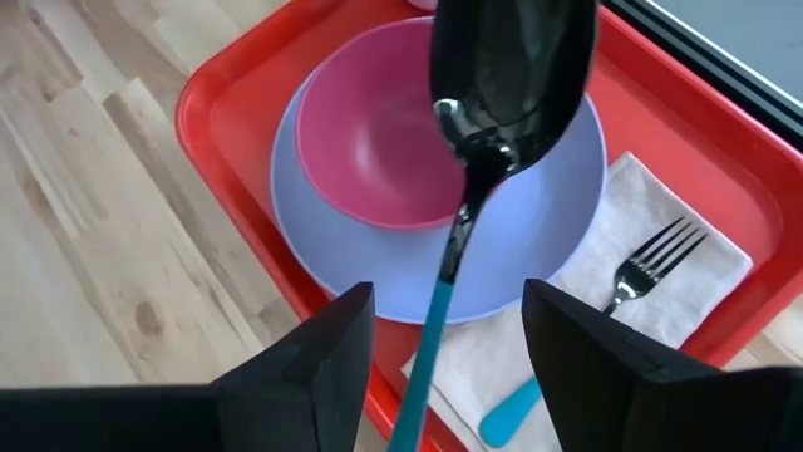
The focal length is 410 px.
Input: Trimming one side off the image so that the fork near (646, 261) is cut out, which side goes, the right or left?
A) right B) left
Output: A
Input: Which way should the wrist camera pan, left or right, to bring the fork near (646, 261) to the middle of the image?
A) right B) left
Output: A
